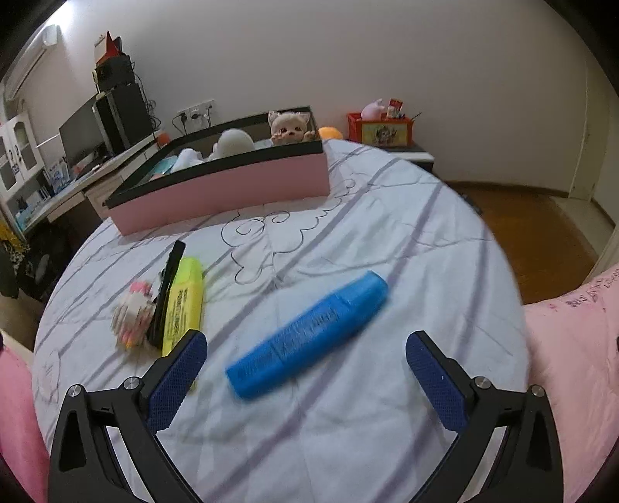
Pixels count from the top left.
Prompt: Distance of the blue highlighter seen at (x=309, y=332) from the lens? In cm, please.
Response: 11.8 cm

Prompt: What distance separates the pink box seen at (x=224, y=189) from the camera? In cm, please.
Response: 22.3 cm

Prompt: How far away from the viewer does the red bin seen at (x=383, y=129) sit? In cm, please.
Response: 102.1 cm

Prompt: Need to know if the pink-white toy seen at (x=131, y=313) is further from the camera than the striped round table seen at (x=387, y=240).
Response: no

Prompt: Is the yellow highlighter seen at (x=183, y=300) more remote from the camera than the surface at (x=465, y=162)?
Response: no

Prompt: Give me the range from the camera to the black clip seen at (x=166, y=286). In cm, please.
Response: 15.9 cm

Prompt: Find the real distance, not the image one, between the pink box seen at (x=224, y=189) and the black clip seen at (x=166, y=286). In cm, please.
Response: 11.5 cm

